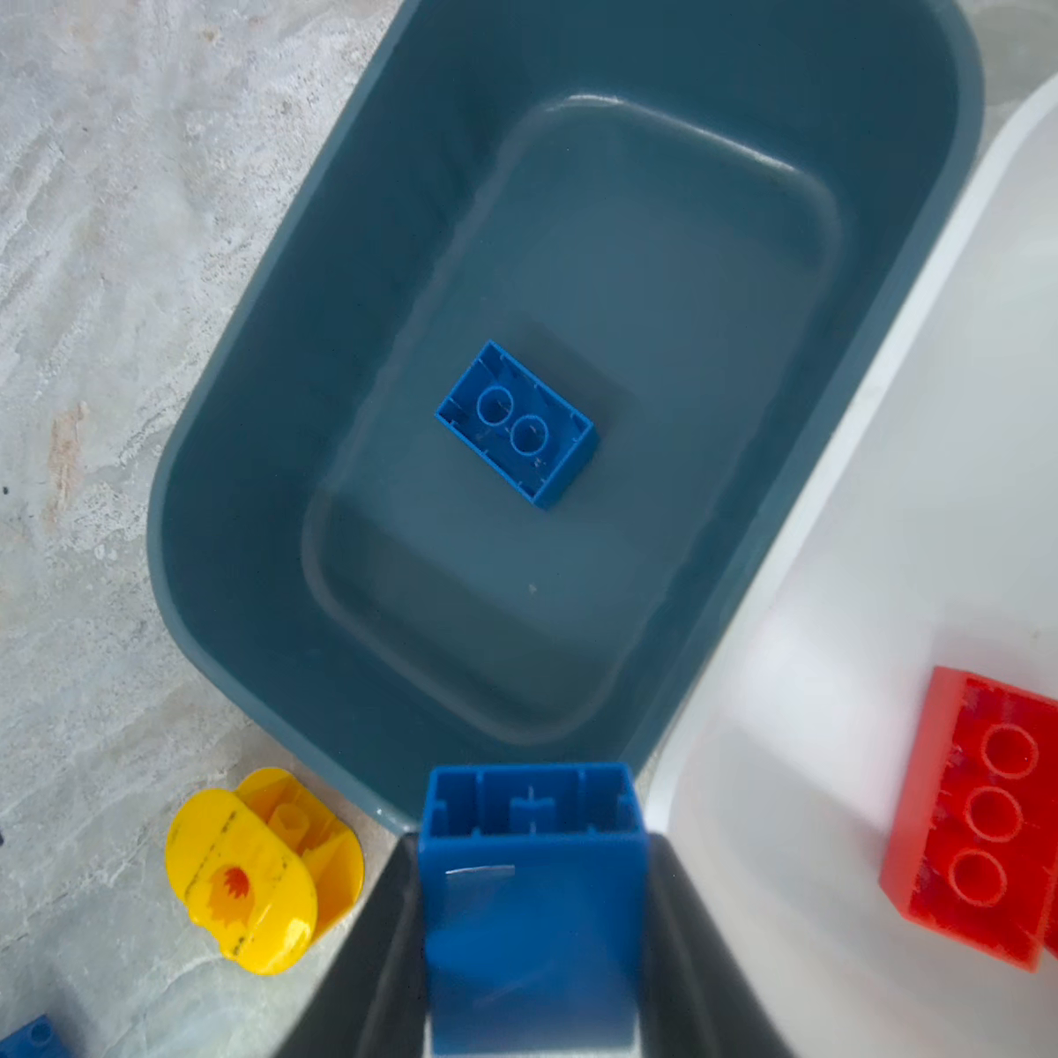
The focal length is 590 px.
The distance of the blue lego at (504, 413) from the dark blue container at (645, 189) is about 9.6 cm.
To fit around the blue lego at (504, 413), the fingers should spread 3.2 cm.
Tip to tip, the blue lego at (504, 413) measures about 5.2 cm.
